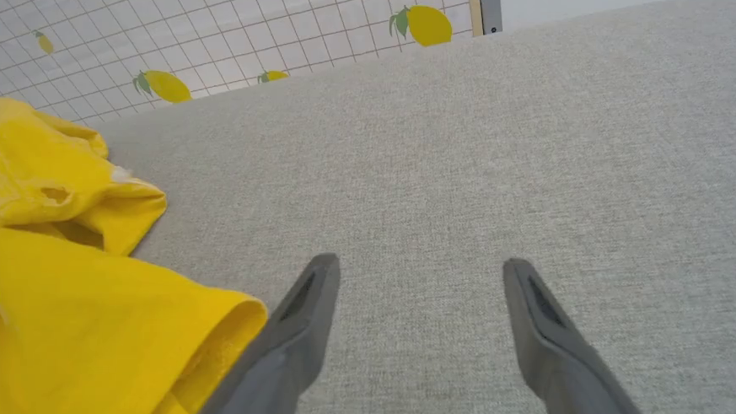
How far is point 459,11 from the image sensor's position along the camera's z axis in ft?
2.55

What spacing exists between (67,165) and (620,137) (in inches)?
11.41

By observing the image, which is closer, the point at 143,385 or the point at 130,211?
the point at 143,385

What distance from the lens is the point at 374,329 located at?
0.505ft

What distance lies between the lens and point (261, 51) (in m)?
0.88

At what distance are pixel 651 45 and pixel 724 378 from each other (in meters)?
0.23

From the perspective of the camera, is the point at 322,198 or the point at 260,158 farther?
the point at 260,158

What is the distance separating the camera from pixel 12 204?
21.5 centimetres

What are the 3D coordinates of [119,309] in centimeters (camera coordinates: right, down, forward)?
(-9.6, 4.0, 16.6)

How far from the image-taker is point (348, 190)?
219 millimetres

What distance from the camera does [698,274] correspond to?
0.13 m

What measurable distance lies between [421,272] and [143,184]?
0.556ft

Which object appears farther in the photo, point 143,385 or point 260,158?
point 260,158

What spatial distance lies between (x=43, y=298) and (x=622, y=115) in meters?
0.28

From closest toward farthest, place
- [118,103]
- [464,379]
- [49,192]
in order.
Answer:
[464,379] → [49,192] → [118,103]

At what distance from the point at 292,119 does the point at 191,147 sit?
0.07m

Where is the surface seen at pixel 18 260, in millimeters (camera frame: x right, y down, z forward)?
(-155, 24, 194)

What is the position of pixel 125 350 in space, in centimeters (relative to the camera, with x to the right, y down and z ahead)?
(-8.8, 5.2, 15.5)

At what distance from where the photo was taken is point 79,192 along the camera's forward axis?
227 mm

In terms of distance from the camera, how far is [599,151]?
7.43 inches

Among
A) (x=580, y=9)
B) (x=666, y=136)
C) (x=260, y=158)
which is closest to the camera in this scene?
(x=666, y=136)

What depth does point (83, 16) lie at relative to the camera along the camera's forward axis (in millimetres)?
867

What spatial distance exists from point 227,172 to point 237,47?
0.70 m
